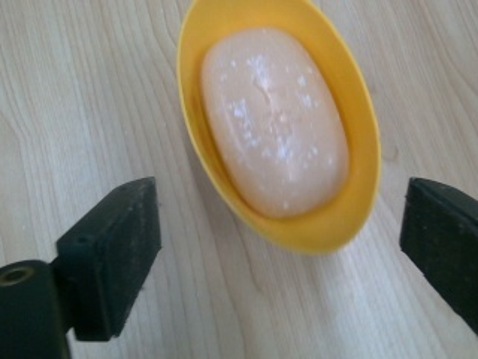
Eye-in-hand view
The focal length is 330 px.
As the crow flies, the soap bar at (x=274, y=121) to the yellow cup at (x=315, y=232) is 5.1cm.
The soap bar is approximately 5.4cm in width.
From one end to the other, the soap bar is roughly 8.6cm.
